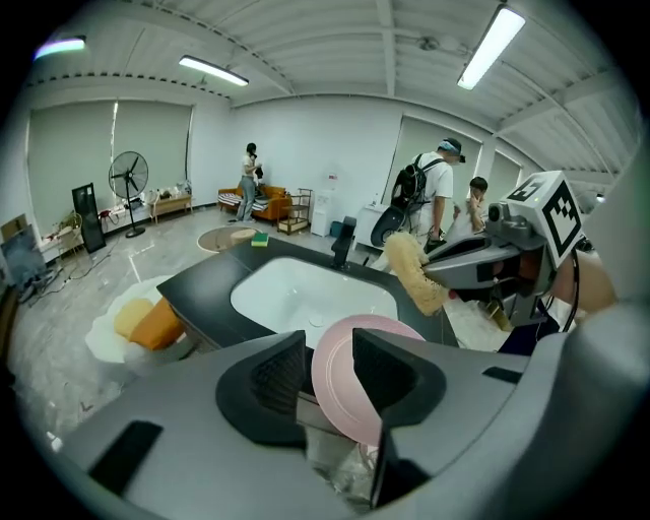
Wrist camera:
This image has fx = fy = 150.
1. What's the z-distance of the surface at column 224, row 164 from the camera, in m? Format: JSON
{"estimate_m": 3.07}
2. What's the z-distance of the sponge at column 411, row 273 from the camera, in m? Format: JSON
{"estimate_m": 0.14}
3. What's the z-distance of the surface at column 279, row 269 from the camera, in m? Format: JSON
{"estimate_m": 0.52}
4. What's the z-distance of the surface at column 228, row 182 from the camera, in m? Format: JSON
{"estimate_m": 3.32}
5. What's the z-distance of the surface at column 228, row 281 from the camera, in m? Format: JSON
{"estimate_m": 0.36}
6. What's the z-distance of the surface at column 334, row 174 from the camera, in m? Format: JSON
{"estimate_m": 2.38}
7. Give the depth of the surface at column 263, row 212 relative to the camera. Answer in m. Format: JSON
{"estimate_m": 2.66}
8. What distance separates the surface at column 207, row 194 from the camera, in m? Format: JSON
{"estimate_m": 3.02}
